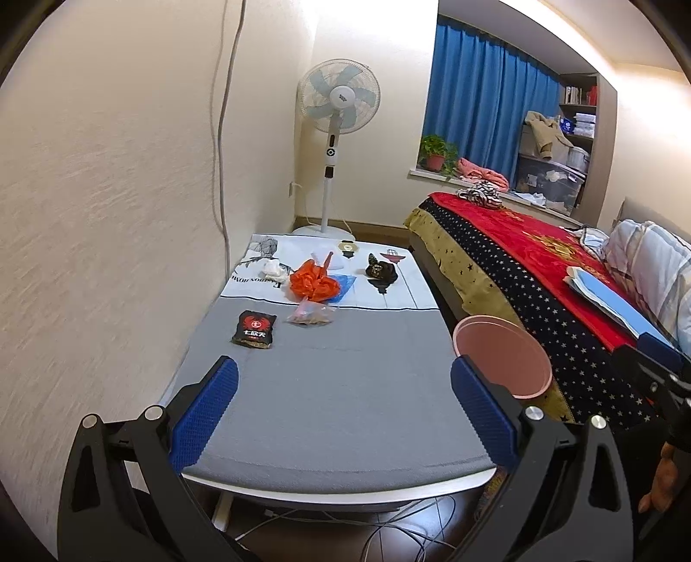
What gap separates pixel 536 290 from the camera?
1.719 feet

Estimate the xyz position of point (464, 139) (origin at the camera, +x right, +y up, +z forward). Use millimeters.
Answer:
(1130, 1359, 2098)

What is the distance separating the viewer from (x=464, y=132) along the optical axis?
206.5cm

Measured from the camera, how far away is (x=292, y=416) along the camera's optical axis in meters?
0.314

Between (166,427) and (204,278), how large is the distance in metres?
0.444

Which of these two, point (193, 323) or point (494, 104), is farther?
point (494, 104)

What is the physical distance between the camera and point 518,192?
2038 mm

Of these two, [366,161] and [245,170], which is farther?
[366,161]

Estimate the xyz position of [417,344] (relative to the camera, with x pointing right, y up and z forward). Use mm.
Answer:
(131, -114, 471)

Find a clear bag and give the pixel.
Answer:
[311, 315]

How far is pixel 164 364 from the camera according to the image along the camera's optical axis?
302mm

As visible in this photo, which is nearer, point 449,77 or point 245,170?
point 245,170

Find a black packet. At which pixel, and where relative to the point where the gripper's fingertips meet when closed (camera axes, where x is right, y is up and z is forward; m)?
(254, 329), offset (-0.160, -0.047, 0.307)

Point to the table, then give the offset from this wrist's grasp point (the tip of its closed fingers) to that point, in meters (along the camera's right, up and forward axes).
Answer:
[328, 415], offset (-0.025, -0.143, 0.194)

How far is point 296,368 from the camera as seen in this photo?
39.0 centimetres

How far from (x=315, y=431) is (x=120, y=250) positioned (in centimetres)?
31.4

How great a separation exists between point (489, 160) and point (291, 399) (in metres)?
2.758

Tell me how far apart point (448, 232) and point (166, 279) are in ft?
3.288

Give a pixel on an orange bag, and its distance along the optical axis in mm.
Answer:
(311, 283), 538 mm

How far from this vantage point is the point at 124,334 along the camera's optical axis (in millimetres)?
215

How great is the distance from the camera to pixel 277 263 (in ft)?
2.037
